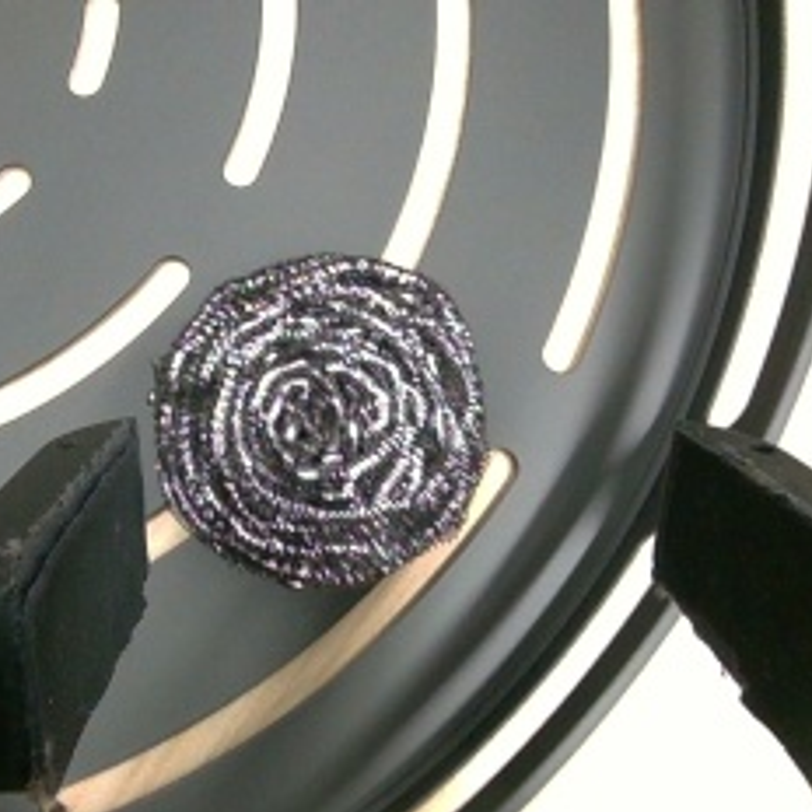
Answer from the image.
(1) To grasp the steel-wool scourer at (323, 418), what opening width is needed? (in cm) No need to be exact.
Solution: I'd put it at 5 cm.
